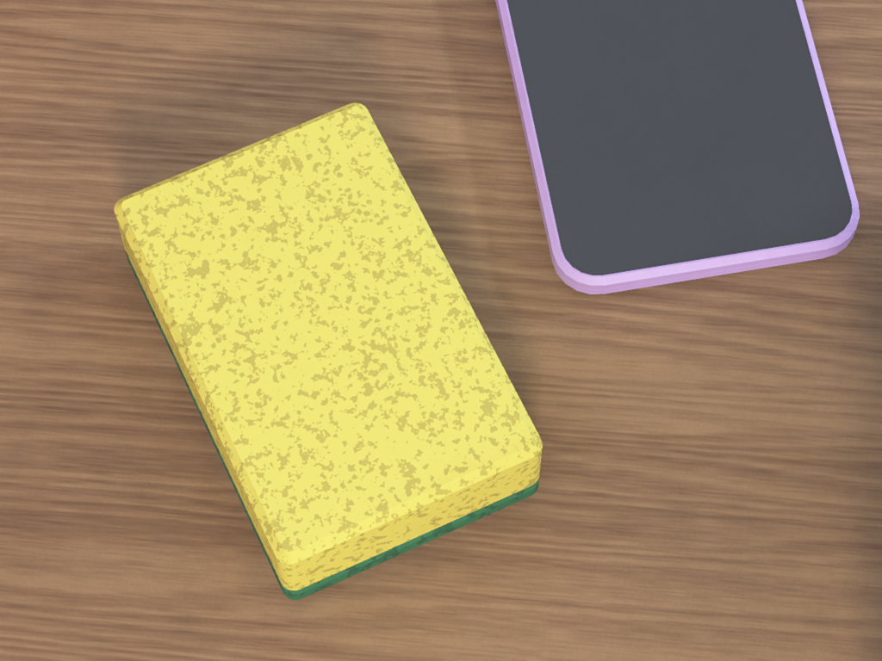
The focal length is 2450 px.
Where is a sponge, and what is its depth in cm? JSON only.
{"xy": [329, 349], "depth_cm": 56.0}
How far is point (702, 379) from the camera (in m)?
0.588
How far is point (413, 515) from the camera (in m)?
0.549
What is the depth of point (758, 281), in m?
0.598
